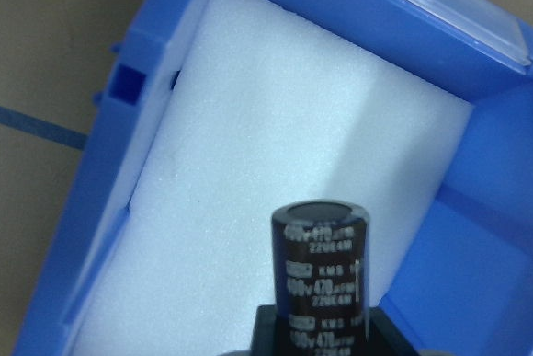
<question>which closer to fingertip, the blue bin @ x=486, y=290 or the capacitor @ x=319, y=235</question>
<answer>Of the blue bin and the capacitor, the fingers are closer to the capacitor.</answer>
